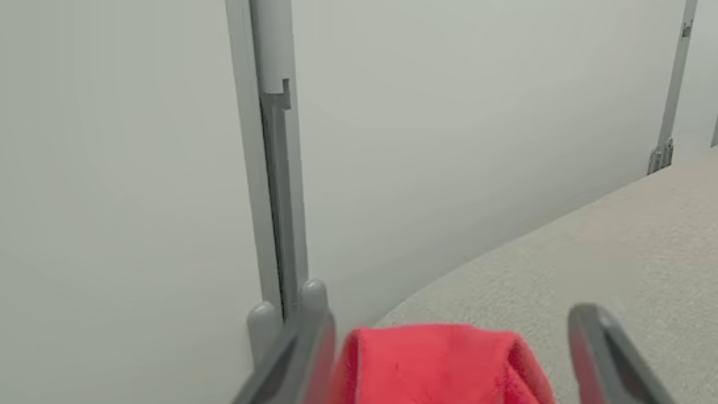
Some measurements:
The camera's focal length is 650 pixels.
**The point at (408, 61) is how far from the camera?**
Roughly 86.4 centimeters

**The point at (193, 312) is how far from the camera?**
Roughly 74.5 centimeters

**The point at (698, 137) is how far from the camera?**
Roughly 140.5 centimeters

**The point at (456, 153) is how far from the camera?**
Roughly 98.4 centimeters

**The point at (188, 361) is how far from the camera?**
Roughly 75.7 centimeters

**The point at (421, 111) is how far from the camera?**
Roughly 90.4 centimeters

